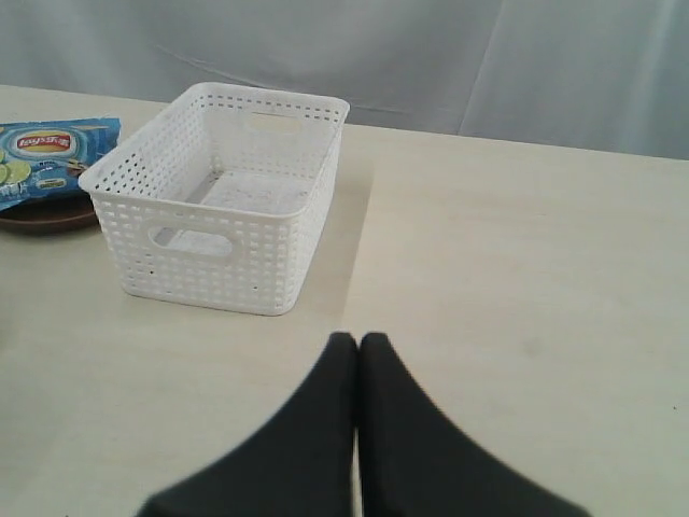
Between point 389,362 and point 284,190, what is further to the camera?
point 284,190

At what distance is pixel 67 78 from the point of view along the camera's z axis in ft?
3.69

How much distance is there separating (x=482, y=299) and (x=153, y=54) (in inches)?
36.90

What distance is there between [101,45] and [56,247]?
0.81m

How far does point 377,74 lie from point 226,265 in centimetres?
81.1

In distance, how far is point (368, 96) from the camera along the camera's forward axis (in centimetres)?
109.8

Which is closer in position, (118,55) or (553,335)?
(553,335)

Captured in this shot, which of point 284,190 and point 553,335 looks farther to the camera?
point 284,190

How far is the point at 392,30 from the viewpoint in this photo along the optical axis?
3.316 feet

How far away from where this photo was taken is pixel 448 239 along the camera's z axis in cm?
47.4

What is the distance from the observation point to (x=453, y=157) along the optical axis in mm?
614

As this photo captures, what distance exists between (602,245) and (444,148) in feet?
0.72

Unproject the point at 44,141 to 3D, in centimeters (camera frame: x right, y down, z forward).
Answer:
(-25.8, -8.3, 46.4)

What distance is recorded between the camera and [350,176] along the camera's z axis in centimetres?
56.3

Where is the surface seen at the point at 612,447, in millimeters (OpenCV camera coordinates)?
(155, 121, 309)

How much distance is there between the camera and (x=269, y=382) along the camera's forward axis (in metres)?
0.33

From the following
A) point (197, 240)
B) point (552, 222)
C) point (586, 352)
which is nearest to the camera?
point (586, 352)

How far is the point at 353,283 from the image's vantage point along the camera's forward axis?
1.357 feet

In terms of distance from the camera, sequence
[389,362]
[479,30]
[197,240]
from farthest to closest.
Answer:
[479,30] → [197,240] → [389,362]

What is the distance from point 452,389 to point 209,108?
341 millimetres

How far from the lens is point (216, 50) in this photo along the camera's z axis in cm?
107.0

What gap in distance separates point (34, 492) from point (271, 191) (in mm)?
318

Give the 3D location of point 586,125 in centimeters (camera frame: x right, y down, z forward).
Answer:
(48.4, -22.4, 106.6)
